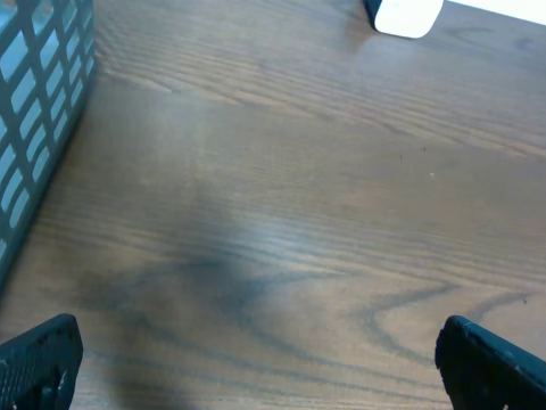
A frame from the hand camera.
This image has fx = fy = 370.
Give me the range from the camera to the spot at pixel column 91, row 126. Answer: The scene depth at the spot at pixel column 91, row 126 is 32.6cm.
Give me the range from the camera to the spot at pixel column 396, row 328. Answer: The scene depth at the spot at pixel column 396, row 328 is 30.8cm.
Give me the range from the camera to the spot at pixel column 185, row 288. Answer: The scene depth at the spot at pixel column 185, row 288 is 27.7cm.
Give me the range from the camera to the spot at pixel column 435, row 189. Answer: The scene depth at the spot at pixel column 435, row 189 is 40.3cm.
Give me the range from the camera to the spot at pixel column 461, row 325. Answer: The scene depth at the spot at pixel column 461, row 325 is 8.9cm.
